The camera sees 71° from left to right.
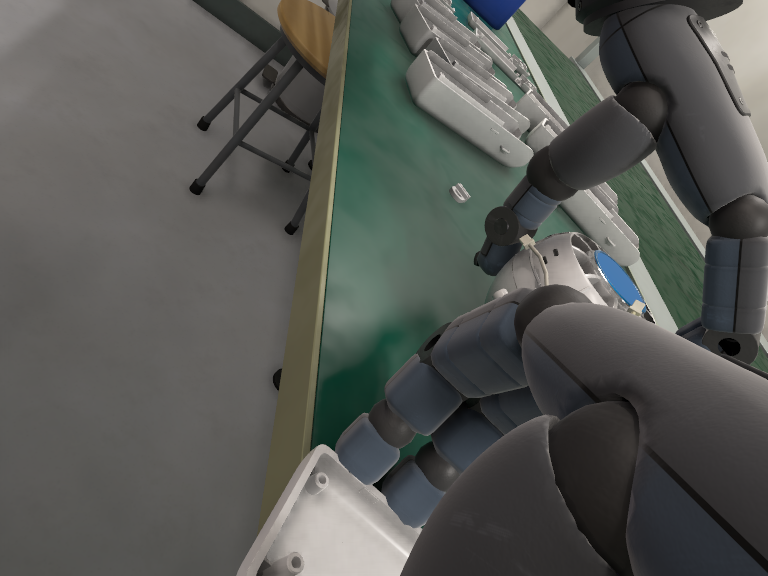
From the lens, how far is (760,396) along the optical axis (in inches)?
2.37

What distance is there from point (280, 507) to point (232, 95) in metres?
1.44

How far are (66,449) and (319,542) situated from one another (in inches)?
32.75

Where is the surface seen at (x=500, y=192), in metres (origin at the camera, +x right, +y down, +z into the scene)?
(0.090, -0.074, 0.413)

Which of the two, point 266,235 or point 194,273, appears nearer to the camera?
point 194,273

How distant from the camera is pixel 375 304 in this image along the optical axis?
222mm

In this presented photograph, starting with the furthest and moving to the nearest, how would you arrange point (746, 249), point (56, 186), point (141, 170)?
point (141, 170)
point (56, 186)
point (746, 249)

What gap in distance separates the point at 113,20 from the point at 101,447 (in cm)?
124.8

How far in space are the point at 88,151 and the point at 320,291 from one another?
1.19 metres

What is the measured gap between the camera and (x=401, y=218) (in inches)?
11.07

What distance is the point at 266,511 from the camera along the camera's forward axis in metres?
0.16

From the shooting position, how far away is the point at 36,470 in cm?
76.8

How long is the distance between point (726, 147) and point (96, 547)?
88.8 centimetres

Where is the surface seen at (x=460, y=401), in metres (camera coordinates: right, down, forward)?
(0.021, 0.032, 0.149)

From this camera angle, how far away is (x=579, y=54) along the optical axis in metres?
1.69

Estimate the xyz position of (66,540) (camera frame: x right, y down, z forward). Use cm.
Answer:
(-44.1, 35.1, 74.4)

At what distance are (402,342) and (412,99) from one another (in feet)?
0.79

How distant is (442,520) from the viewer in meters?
0.08

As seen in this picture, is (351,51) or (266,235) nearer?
(351,51)

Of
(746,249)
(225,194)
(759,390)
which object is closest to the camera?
(759,390)

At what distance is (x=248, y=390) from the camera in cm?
108.4

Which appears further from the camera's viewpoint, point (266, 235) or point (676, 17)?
point (266, 235)

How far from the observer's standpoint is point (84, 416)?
2.798 feet
